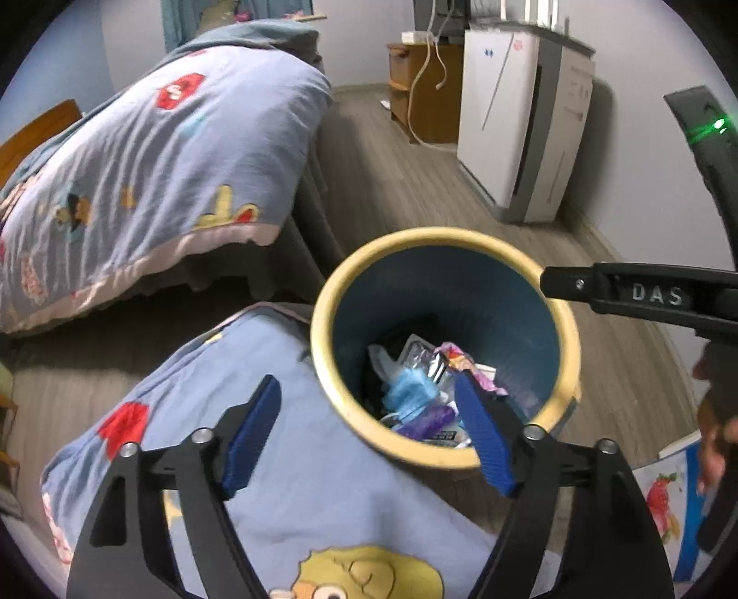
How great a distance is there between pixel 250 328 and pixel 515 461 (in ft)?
0.914

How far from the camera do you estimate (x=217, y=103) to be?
21.4cm

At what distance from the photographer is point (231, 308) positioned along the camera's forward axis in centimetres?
60.8

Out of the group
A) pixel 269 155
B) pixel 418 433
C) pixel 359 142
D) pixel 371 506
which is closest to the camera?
pixel 371 506

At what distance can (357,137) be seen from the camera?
4.091ft

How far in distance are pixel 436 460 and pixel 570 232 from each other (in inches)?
35.40

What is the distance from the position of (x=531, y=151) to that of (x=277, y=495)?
83.5 cm

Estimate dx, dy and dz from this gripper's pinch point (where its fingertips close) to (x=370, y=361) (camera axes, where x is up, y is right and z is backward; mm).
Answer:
(-49, 2, -282)

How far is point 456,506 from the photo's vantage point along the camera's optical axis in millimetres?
348

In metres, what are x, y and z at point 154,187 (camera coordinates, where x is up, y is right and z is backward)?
(0.150, -0.274, -0.263)

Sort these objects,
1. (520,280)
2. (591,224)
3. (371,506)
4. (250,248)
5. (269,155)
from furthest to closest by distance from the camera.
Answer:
(591,224)
(250,248)
(520,280)
(269,155)
(371,506)

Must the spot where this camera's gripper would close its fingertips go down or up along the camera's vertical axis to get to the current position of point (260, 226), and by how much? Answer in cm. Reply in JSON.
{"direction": "up", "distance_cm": 10.5}

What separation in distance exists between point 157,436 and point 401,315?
1.174 ft

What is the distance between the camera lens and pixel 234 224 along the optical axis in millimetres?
228

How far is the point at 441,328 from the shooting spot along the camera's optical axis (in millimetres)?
430

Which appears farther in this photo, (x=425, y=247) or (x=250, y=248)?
(x=250, y=248)

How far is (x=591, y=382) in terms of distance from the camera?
0.445 metres

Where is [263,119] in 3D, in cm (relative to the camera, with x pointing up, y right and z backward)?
(17.8, -10.2, -21.8)

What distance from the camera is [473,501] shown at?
34.9 cm

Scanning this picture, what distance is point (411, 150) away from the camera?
1104 millimetres

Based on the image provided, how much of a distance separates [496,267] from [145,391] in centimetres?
43.6

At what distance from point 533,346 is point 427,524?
0.762ft

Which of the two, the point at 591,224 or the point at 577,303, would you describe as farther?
the point at 591,224

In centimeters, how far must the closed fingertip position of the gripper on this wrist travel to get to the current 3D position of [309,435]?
12.6

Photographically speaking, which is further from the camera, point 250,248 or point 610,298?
point 250,248

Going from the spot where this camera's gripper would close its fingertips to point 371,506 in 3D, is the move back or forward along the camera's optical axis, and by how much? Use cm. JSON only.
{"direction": "forward", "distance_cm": 4.8}

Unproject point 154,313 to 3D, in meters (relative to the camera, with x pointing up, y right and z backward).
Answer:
(-0.025, -0.579, -0.606)
